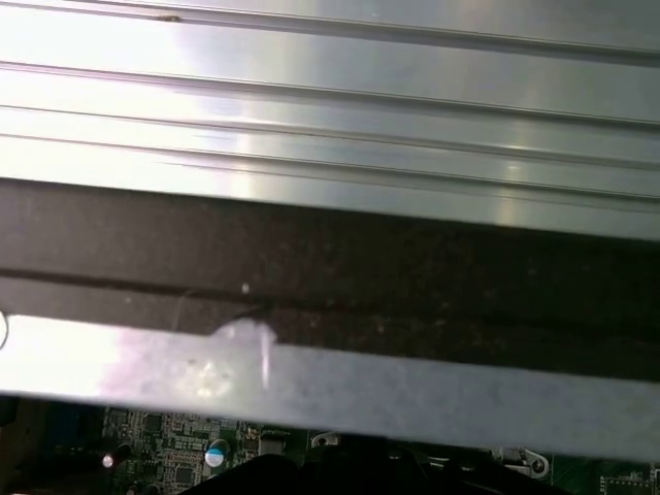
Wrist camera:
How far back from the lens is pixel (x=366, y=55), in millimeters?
217
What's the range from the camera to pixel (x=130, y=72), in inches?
8.7
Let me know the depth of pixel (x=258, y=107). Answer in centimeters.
21.9
